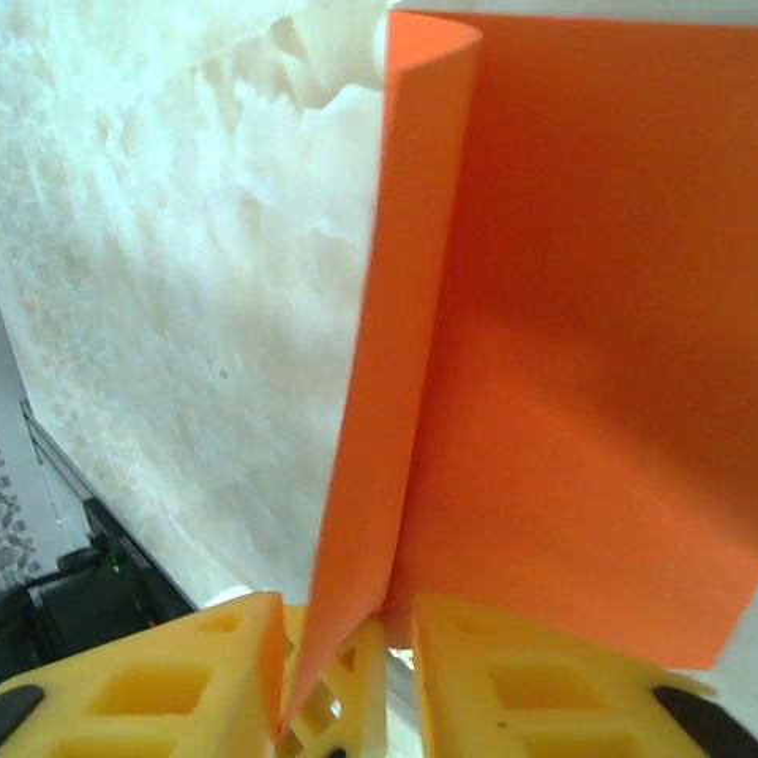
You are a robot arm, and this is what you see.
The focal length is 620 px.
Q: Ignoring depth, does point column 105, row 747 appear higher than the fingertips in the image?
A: No
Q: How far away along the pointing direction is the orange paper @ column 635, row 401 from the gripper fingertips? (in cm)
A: About 2.4 cm
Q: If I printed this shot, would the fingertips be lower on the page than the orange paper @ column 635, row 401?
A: Yes
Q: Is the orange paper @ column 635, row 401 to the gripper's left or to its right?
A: Right
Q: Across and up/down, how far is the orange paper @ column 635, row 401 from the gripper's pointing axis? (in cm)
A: Right: 4.8 cm and up: 2.5 cm
